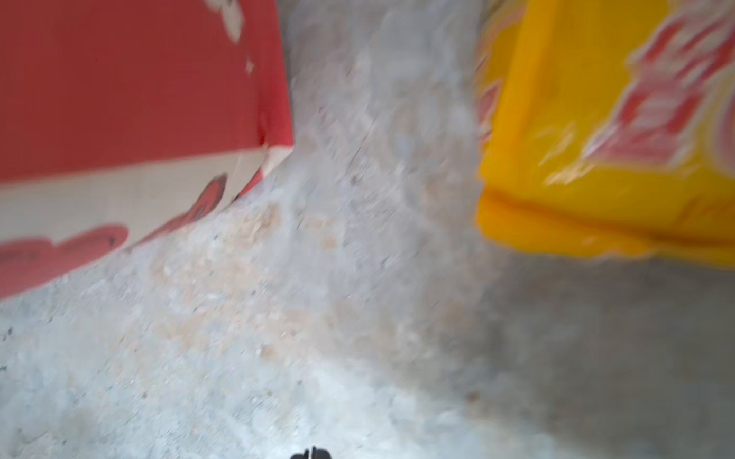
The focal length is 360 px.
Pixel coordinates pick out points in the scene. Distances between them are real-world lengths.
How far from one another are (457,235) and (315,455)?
0.095 meters

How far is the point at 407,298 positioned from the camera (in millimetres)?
151

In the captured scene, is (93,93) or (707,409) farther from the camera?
(707,409)

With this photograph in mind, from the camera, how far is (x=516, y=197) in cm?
11.0

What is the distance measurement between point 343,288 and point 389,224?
0.108ft

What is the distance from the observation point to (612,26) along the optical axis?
0.311 feet

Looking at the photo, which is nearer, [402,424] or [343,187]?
[402,424]

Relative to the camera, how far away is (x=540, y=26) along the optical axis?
4.10 inches

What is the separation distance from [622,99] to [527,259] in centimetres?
6.2

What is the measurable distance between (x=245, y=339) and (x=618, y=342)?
15.1 centimetres

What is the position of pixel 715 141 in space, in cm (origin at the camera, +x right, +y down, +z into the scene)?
(6.9, -1.6, 8.7)

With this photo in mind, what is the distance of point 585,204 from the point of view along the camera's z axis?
0.101 meters

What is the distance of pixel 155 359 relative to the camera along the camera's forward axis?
18.2cm

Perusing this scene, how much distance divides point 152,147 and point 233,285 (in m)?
0.098

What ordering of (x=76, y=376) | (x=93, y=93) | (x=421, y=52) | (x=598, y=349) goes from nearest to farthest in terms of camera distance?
(x=93, y=93) → (x=598, y=349) → (x=421, y=52) → (x=76, y=376)

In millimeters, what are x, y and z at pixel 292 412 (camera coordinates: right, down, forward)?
(-35, 81, 157)

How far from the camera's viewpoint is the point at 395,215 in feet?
0.516

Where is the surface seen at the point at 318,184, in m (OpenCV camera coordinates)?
(-0.024, -0.019, 0.169)

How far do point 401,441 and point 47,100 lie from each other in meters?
0.154

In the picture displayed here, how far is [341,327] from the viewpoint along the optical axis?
15.7cm

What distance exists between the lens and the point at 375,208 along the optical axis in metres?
0.160

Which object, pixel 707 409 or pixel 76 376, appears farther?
pixel 76 376

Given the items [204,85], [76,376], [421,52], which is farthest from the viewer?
[76,376]
